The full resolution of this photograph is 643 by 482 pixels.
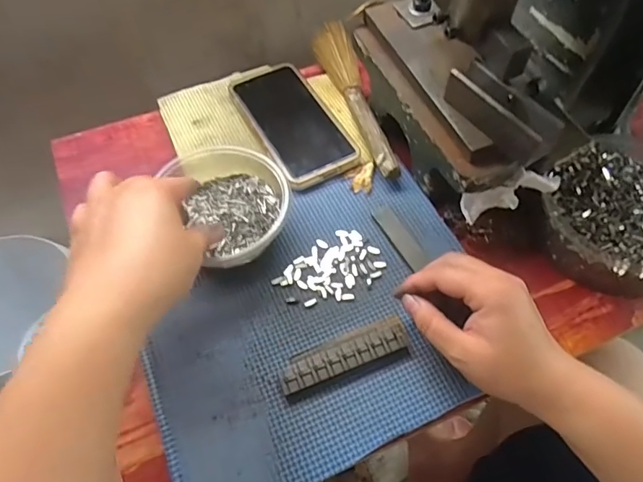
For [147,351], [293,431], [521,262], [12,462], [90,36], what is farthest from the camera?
[90,36]

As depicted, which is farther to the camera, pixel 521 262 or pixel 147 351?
pixel 521 262

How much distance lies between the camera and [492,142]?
1.202 feet

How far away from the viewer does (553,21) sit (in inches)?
16.18

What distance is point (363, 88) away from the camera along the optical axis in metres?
0.500

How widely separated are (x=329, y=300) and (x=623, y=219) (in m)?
0.248

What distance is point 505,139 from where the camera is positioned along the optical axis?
0.355 metres

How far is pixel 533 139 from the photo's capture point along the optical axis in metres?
0.330

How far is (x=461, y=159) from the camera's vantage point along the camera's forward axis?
37.1 centimetres

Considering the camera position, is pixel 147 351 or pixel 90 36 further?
pixel 90 36

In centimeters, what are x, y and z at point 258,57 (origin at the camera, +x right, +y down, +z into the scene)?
(-9.1, -26.6, 69.7)

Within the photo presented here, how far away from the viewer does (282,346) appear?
360 millimetres

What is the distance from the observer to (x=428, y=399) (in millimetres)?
339

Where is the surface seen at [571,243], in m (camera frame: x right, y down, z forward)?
(0.202, 0.002, 0.375)

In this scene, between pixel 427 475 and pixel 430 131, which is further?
pixel 427 475

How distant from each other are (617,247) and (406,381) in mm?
201

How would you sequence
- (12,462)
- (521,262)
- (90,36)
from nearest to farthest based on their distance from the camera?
(12,462)
(521,262)
(90,36)

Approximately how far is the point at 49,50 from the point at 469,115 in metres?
0.569

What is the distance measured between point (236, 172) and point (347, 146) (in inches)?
4.27

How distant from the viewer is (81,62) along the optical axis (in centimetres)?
66.9

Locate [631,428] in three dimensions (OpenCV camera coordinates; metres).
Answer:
(0.196, 0.118, 0.289)

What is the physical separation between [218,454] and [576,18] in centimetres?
43.7

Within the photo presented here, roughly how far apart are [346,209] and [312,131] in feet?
0.301
